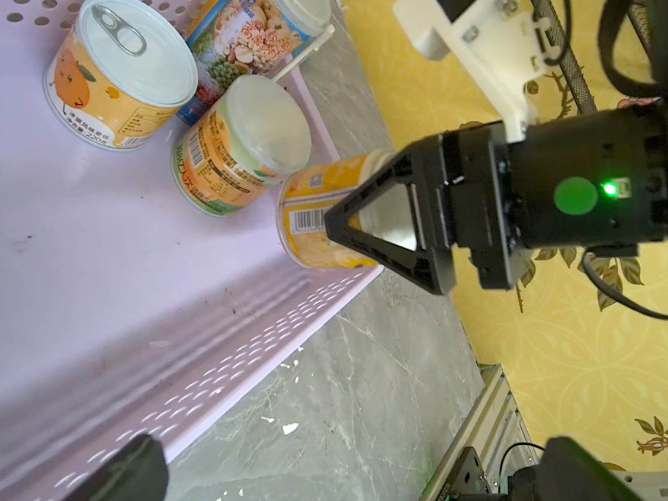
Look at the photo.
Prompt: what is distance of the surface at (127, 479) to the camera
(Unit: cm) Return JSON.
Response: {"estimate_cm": 8.7}

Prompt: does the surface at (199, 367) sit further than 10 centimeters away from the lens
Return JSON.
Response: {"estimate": true}

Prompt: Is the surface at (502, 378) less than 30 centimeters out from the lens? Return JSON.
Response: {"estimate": false}

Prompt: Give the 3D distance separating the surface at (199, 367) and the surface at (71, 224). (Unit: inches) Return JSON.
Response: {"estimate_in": 4.7}

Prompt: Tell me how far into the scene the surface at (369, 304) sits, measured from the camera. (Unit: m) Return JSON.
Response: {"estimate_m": 0.463}

